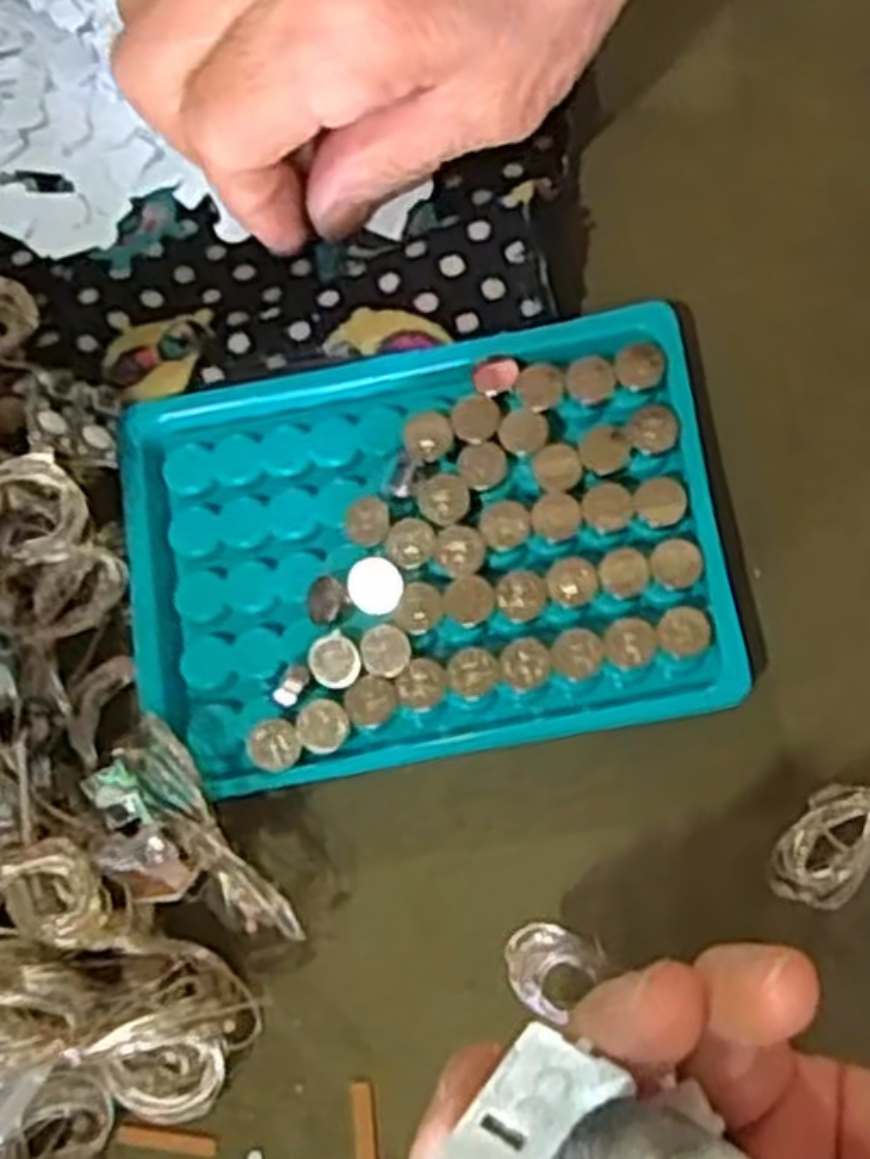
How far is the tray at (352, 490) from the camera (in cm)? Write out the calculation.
Opposite edges: (131, 621), (723, 498)
Actual span ≈ 13.4 cm
Apparent span = √((723 − 131)² + (621 − 498)²) = 605 px
Focal length ≈ 1200 px
Depth = focal length × actual span ÷ apparent span = 1200 × 13.4 ÷ 605 = 26.6 cm
